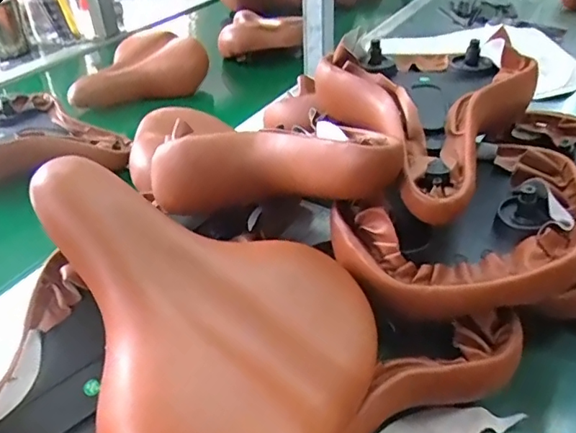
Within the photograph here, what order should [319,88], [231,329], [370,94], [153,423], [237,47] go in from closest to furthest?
[153,423], [231,329], [370,94], [319,88], [237,47]

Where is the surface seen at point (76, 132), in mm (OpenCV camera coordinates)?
(-297, -117, 736)

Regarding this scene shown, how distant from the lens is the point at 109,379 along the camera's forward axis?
1.012 feet

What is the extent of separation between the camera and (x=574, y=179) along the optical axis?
1.283 feet

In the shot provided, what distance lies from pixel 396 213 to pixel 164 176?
0.194 meters

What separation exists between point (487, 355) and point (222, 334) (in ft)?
0.635

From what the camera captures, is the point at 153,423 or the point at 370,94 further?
the point at 370,94

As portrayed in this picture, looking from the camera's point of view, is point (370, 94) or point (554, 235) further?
point (370, 94)

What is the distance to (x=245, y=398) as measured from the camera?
0.958ft

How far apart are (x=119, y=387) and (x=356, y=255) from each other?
0.590ft

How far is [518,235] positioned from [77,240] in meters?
0.302

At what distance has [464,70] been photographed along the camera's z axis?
48.8 cm

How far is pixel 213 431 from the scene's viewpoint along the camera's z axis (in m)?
0.282

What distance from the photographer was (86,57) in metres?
1.236

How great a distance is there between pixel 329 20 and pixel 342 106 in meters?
0.461

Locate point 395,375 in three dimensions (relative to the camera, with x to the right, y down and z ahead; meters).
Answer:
(0.075, 0.110, 0.367)

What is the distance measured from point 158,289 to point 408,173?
0.604ft

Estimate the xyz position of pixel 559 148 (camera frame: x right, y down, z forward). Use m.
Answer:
(0.242, -0.061, 0.469)

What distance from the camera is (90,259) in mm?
331

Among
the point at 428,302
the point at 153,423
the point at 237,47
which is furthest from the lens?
the point at 237,47

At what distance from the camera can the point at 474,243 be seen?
0.404m

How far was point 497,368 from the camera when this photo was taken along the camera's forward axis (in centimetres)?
37.4
